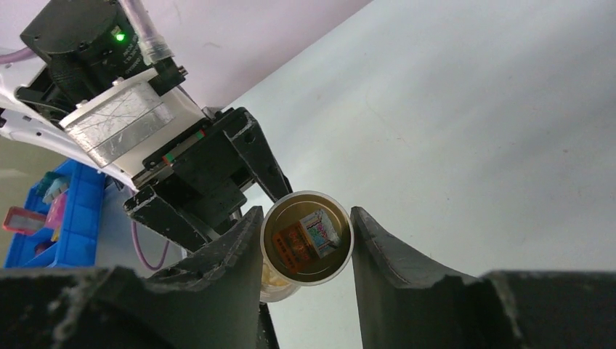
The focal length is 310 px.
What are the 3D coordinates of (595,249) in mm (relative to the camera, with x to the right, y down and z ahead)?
(303, 78, 329)

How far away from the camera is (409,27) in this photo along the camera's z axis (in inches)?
24.20

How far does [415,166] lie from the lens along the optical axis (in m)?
0.470

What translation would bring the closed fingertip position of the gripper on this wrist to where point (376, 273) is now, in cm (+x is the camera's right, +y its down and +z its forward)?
(1.7, 0.7, -7.1)

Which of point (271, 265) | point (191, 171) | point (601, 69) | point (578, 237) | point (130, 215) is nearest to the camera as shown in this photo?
point (271, 265)

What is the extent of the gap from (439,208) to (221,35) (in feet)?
1.906

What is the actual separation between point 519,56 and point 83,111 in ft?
1.850

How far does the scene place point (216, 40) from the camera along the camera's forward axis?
695 mm

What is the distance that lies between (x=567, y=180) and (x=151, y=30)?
0.451m

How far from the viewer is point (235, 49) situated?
2.373 ft

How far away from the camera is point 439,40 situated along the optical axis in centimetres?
56.5

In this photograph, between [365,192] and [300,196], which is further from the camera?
[365,192]

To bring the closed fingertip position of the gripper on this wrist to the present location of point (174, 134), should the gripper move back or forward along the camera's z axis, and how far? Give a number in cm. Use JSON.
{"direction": "forward", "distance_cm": 4.6}

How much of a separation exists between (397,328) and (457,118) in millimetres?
474

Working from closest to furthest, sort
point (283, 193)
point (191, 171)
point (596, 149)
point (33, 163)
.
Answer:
point (191, 171), point (283, 193), point (596, 149), point (33, 163)

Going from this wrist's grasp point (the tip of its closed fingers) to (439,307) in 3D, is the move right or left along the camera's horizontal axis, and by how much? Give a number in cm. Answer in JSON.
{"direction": "right", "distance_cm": 2.1}

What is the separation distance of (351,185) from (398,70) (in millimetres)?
242

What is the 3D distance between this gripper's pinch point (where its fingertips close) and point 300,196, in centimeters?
1.5

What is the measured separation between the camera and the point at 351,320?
1.337 ft

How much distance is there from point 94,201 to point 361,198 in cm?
73.7

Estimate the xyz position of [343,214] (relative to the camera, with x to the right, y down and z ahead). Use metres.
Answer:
(0.014, 0.017, 0.135)

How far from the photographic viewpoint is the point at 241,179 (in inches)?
10.28

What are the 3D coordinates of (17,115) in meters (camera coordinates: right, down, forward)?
(-0.375, -0.077, 0.396)

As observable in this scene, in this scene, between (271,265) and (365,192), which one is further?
(365,192)

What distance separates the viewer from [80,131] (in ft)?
0.467

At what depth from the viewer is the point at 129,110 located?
14.3 cm

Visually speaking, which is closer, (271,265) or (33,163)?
(271,265)
